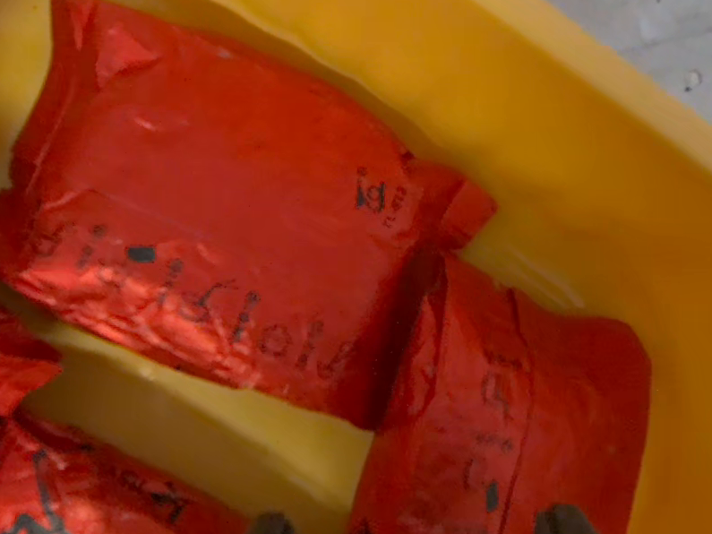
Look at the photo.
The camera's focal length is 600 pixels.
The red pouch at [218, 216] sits 4.4in from the camera.
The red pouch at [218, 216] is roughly 3.0in across.
